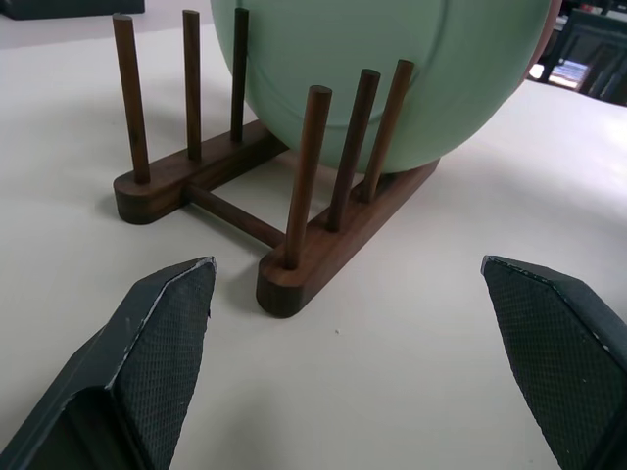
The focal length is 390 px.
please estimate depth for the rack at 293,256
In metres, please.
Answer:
0.161 meters.
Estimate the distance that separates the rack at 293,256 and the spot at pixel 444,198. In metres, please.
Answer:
0.162 meters.
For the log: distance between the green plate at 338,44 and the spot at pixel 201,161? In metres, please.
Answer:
0.100 meters.
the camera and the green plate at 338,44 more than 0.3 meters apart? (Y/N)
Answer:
N.
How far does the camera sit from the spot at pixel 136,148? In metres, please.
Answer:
0.185 meters.
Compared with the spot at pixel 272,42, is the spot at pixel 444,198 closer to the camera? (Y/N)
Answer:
N.
